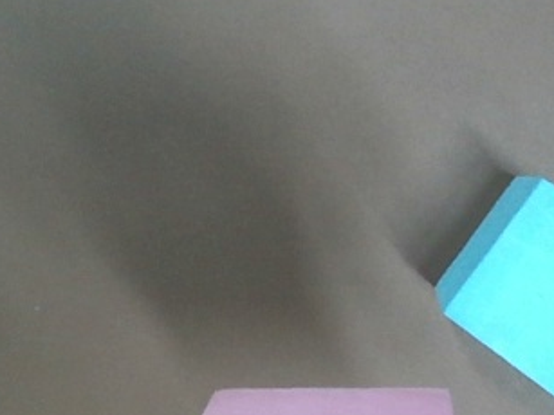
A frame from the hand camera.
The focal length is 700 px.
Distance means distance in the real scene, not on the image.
From pixel 535,92, how far is pixel 473,349? 11.1cm
From pixel 136,336, how far is pixel 361,350? 10.1cm
From pixel 51,204, how far is pixel 177,172? 5.9cm
